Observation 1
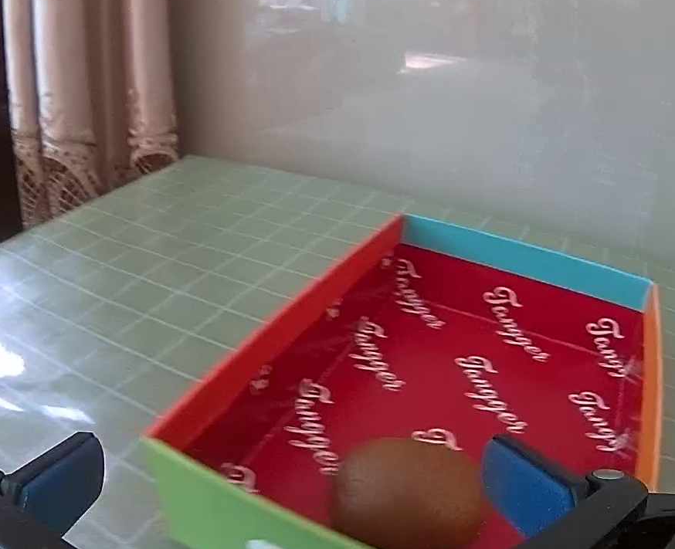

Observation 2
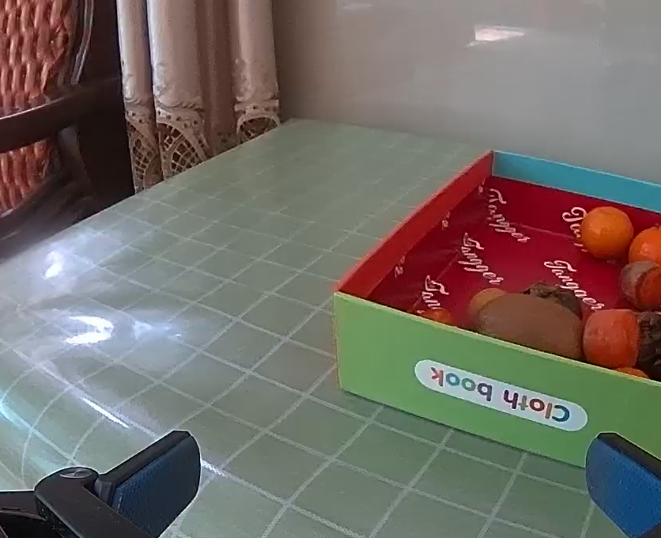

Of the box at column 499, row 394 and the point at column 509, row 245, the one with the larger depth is the point at column 509, row 245.
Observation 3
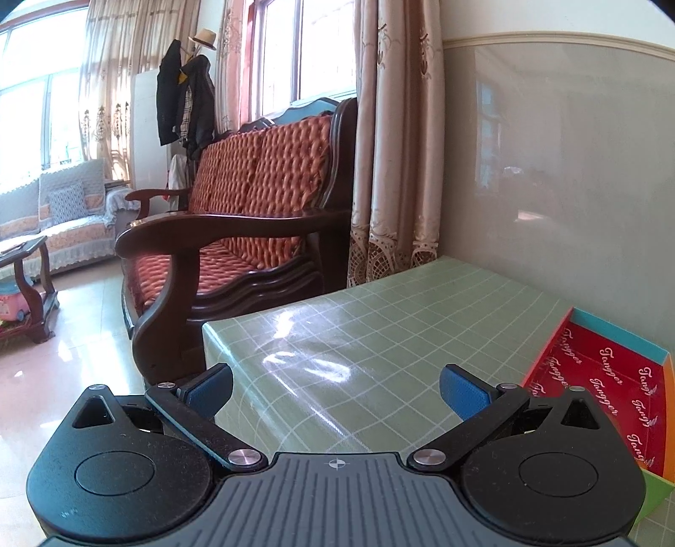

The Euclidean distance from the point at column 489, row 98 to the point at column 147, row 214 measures 199.5cm.
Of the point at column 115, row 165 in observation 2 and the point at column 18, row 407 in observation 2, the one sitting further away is the point at column 115, row 165 in observation 2.
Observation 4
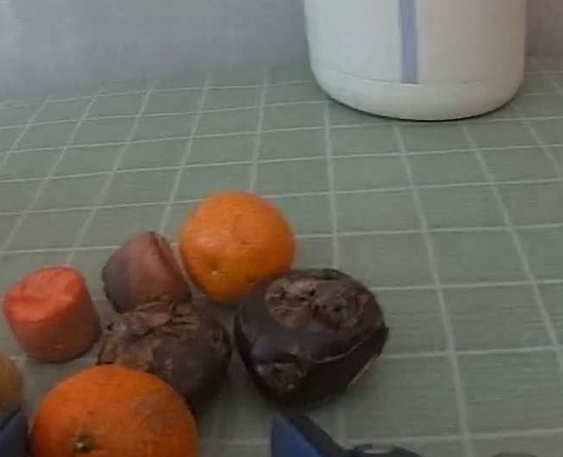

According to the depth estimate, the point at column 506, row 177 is 28.6cm from the camera.
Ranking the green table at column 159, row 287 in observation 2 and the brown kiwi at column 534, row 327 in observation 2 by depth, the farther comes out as the green table.
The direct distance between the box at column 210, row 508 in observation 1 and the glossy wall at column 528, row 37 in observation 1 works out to 48.9cm.
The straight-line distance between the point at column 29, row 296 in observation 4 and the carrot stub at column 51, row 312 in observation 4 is 1.2cm.
